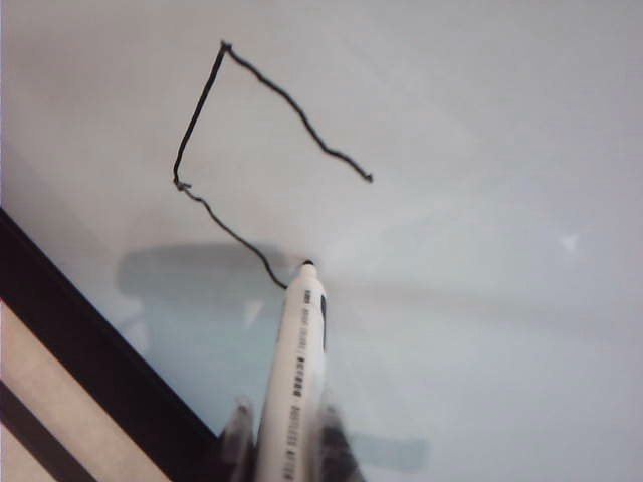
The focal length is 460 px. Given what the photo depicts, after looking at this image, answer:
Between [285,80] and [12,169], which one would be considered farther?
[12,169]

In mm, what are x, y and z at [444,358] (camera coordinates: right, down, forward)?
(43, 44, 169)

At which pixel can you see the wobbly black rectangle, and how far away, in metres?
[252, 151], 0.174 metres

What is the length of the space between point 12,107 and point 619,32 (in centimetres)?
28.1

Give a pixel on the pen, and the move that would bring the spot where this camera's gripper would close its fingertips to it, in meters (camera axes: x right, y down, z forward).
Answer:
(298, 373), offset (0.002, -0.006, 0.011)

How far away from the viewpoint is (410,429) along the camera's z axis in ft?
0.638

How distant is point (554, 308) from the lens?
0.139 meters

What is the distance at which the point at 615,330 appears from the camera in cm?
13.2

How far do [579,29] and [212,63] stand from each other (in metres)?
0.118

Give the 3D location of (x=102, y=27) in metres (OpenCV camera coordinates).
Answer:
(-0.091, -0.086, 0.187)

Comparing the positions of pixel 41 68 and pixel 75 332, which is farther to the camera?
pixel 75 332

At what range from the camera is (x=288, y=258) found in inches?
7.45

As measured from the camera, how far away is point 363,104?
0.143m

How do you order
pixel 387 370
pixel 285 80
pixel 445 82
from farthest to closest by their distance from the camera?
pixel 387 370 > pixel 285 80 > pixel 445 82

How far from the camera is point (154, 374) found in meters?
0.298

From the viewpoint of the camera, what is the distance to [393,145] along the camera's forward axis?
0.144 meters

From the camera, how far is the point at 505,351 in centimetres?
15.5

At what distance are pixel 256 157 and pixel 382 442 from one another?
0.451 ft

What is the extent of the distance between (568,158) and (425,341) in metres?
0.082
